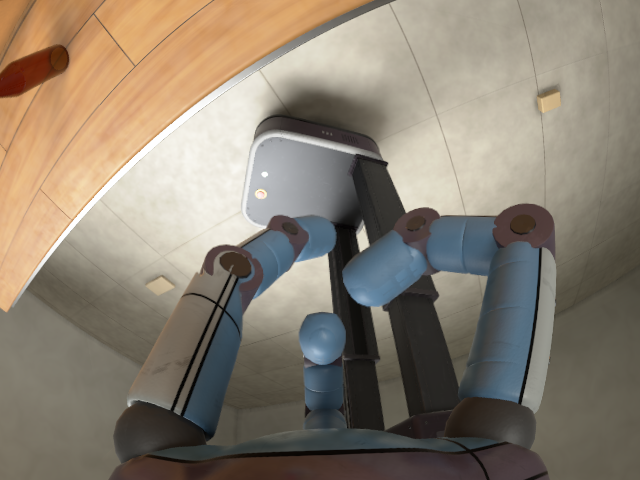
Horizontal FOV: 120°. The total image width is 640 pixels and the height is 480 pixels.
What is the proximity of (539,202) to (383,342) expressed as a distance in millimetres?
1821

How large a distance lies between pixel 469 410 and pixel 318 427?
0.081 meters

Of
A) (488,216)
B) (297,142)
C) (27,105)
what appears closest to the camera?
(488,216)

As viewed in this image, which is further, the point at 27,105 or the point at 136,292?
the point at 136,292

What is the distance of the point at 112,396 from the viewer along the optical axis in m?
2.498

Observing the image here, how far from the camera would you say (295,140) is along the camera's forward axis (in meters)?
1.092

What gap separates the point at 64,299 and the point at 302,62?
286.2 cm

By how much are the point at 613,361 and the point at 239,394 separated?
4584mm

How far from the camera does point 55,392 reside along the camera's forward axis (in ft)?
6.280

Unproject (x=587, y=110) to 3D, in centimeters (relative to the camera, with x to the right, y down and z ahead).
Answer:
(155.9, -75.5, 118.5)

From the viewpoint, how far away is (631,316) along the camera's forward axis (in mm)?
2124

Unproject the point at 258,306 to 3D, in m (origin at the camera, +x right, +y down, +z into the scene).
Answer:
(-0.458, 0.495, 2.213)

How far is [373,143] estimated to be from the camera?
1.258 meters

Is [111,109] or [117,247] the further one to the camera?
[117,247]

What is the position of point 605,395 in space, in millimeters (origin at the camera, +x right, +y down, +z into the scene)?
(2952, 1608, 1876)

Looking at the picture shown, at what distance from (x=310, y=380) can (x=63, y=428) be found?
3.448m

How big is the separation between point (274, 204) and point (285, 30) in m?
0.918

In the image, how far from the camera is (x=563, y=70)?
1053mm

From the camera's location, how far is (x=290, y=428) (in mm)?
3579

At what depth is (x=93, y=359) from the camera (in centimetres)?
250.0

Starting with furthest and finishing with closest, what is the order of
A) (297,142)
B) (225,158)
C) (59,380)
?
(59,380) > (225,158) > (297,142)

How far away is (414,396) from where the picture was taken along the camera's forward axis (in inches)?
20.61

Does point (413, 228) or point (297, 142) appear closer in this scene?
point (413, 228)
